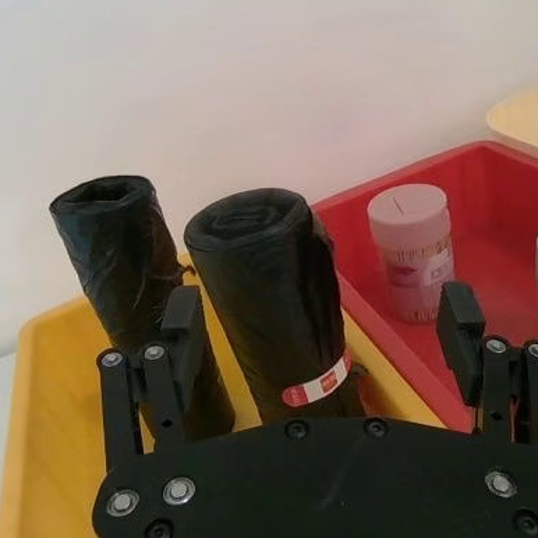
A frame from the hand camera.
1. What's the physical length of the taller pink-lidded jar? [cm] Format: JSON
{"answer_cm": 9.2}
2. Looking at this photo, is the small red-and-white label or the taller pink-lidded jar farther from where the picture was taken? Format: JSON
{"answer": "taller pink-lidded jar"}
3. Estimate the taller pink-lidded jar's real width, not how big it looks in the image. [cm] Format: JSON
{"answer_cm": 4.4}
